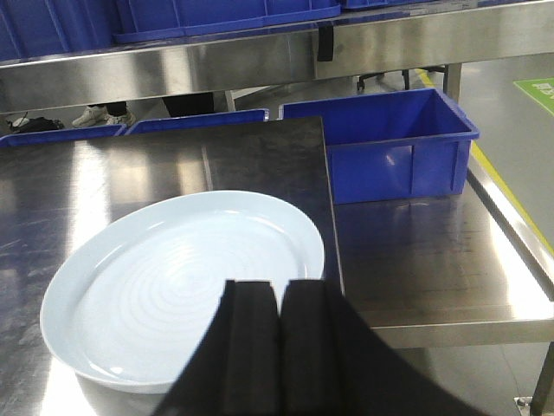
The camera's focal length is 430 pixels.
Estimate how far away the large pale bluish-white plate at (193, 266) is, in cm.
28.5
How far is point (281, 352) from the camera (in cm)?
8.8
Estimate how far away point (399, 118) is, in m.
1.240
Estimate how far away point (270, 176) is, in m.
0.432
